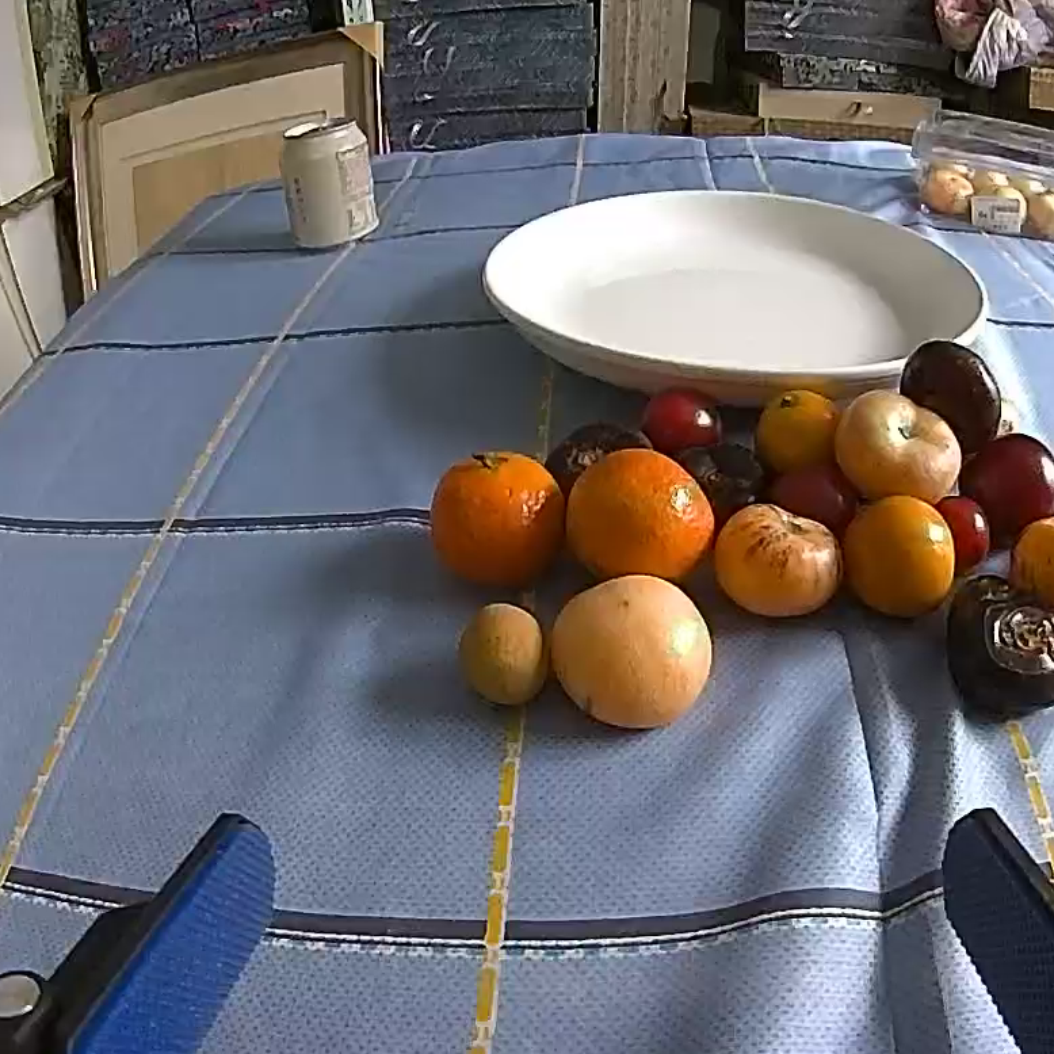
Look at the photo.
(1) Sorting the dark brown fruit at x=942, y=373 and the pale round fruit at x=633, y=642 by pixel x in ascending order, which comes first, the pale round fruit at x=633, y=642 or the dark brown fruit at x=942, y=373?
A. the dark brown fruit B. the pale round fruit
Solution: B
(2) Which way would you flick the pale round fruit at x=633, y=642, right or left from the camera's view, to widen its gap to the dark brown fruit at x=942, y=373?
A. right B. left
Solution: B
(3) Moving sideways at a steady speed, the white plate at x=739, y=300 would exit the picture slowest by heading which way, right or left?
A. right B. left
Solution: B
